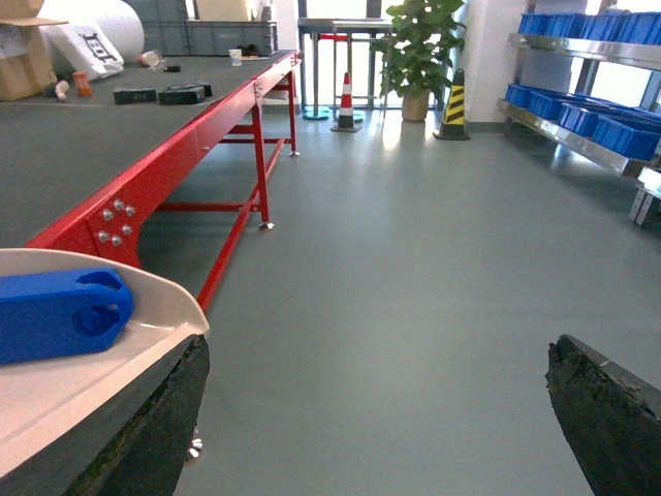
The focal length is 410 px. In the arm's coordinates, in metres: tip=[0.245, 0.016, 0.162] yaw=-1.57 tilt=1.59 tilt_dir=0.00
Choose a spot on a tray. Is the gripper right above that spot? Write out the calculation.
Tray: pixel (72, 388)
Where the gripper would land: below the picture
Offset right in the picture ≈ -0.167 m
Offset up in the picture ≈ 0.091 m
Picture right, in the arm's axes = (cos(yaw), sin(yaw)) = (cos(-1.57), sin(-1.57)) = (0.001, -1.000)
Picture up, in the arm's axes = (-sin(yaw), cos(yaw)) = (1.000, 0.001)
Move = offset right · picture right + offset up · picture up = -0.167 · (0.001, -1.000) + 0.091 · (1.000, 0.001) = (0.091, 0.167) m
New position = tip + move = (0.245, 0.016) + (0.091, 0.167) = (0.336, 0.183) m
Distance to move = √(0.091² + 0.167²) = 0.190 m
Lined up (within 0.02 m)? 0.190 ≥ 0.02, so no
